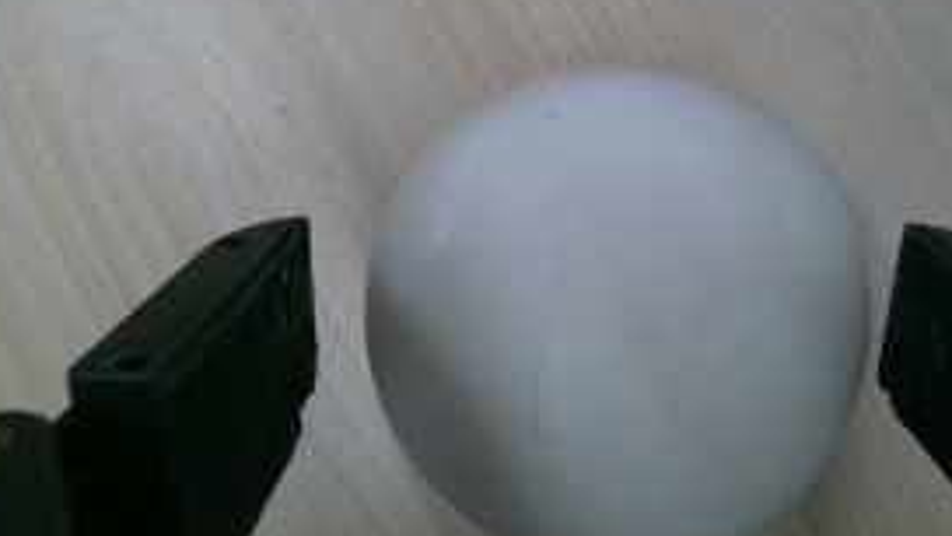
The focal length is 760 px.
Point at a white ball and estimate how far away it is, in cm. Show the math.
Position in the image: (621, 292)
Edges: (369, 318), (866, 318)
Size in pixels = 866 - 369 = 497 px
Actual size ≈ 6.3 cm
Distance from the camera = focal length × actual size / size in pixels = 760 × 6.3 / 497 = 9.6 cm
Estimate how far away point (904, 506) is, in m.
0.13
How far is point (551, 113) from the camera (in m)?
0.09
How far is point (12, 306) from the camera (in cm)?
13.4
